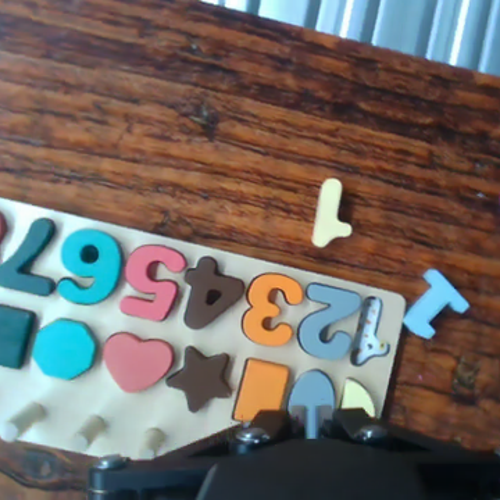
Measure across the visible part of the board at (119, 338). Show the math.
Real span ≈ 14.0 cm
Endpoints: (94, 454), (143, 233)
Apparent span = √((143 − 94)² + (454 − 233)²) = 226 px
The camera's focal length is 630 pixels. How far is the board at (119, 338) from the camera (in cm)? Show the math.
Depth = focal length × real span ÷ apparent span = 630 × 14.0 ÷ 226 = 39.0 cm
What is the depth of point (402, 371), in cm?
42.1
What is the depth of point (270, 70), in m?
0.417
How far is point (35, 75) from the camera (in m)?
0.399
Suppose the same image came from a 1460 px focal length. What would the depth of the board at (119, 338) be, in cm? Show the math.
Depth = focal length × real span ÷ apparent span = 1460 × 14.0 ÷ 226 = 90.4 cm
